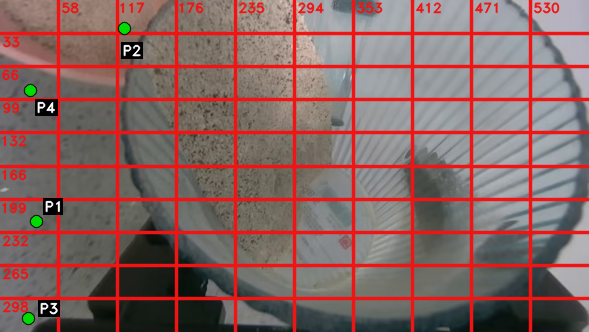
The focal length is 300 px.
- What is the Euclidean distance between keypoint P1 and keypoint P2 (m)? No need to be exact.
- Approximately 0.11 meters.
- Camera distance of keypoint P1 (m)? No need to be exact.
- Approximately 0.16 meters.
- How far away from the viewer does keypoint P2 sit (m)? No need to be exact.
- Approximately 0.15 meters.
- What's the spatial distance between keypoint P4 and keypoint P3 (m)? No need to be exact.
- Approximately 0.12 meters.
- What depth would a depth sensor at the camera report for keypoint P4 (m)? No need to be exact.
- Approximately 0.15 meters.
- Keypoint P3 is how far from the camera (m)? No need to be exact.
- Approximately 0.16 meters.
